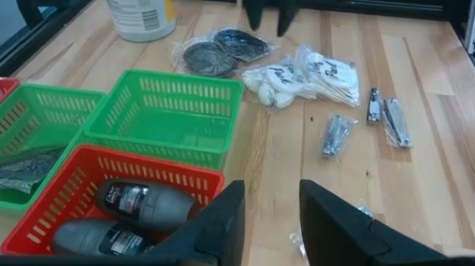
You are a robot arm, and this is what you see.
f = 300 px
If the camera pans left, will the red basket @ (95,163) drift toward the middle of the frame? Return JSON.
Answer: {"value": "yes"}
Which way should the camera pan to bring the red basket @ (95,163) to the centre of the view, left or right? Return JSON.
Answer: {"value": "left"}
